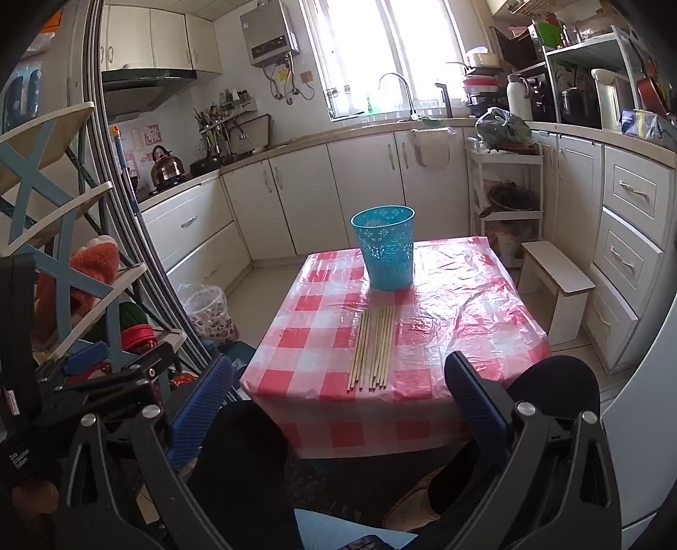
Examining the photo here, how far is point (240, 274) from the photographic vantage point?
1712mm

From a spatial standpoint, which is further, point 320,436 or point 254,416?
point 254,416

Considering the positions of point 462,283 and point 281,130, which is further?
point 281,130

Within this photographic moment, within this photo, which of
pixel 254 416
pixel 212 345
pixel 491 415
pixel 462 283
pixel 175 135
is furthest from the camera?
pixel 175 135

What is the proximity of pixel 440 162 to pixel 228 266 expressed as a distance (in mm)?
1392

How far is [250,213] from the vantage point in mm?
1609

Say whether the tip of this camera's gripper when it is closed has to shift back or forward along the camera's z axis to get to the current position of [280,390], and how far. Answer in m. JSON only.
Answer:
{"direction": "forward", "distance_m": 0.258}

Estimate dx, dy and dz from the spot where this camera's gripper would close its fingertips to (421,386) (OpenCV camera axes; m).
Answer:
(0.117, 0.112, 0.210)

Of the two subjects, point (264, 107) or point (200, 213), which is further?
point (264, 107)

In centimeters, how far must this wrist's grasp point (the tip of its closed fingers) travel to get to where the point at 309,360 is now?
32.6

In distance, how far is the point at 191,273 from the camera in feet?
4.158

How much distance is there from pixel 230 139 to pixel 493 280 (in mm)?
2071

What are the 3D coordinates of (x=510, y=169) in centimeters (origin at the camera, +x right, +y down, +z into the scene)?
(91.4, -60.3, 107.0)

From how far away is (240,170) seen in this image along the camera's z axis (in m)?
1.449

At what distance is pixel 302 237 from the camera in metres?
1.642

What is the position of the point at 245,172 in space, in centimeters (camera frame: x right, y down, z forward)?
(-58.3, -69.1, 145.2)

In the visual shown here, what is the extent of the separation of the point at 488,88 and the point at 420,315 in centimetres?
149.5

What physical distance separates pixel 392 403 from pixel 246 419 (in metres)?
0.268

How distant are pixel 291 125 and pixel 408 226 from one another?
170.1 cm

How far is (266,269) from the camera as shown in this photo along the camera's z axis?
1814 millimetres

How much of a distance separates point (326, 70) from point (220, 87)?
90.5cm

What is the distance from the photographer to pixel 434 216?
136.7 centimetres

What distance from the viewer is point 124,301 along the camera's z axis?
43.3cm

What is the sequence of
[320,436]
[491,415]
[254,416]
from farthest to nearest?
[254,416], [320,436], [491,415]

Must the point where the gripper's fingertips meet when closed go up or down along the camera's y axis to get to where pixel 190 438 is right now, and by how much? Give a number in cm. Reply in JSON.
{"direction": "down", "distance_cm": 2.1}

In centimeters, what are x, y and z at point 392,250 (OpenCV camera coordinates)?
(10.7, -6.4, 50.7)

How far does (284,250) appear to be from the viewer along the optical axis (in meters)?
1.728
